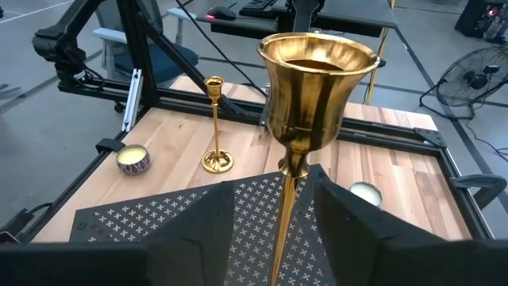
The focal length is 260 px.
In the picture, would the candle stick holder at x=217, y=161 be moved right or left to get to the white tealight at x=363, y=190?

Right

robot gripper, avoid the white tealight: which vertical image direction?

Up

